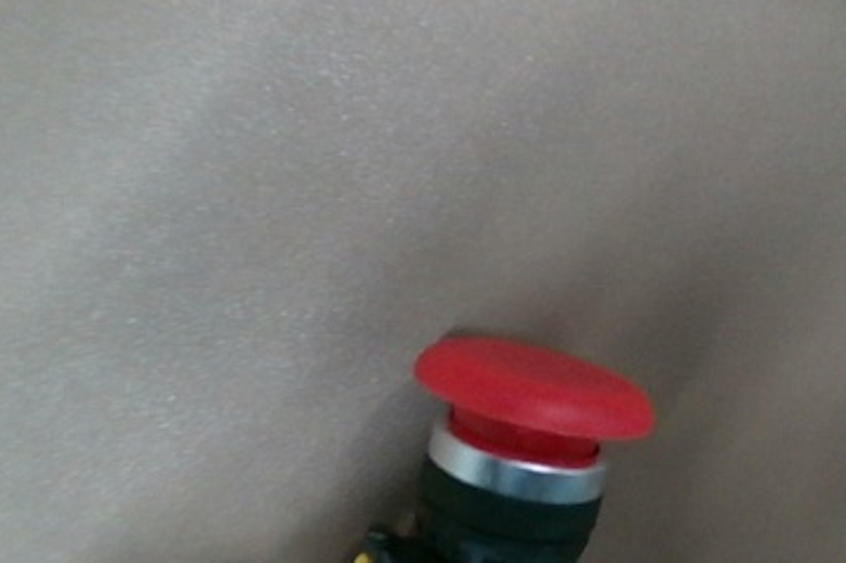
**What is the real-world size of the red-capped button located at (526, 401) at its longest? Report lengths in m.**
0.035 meters.

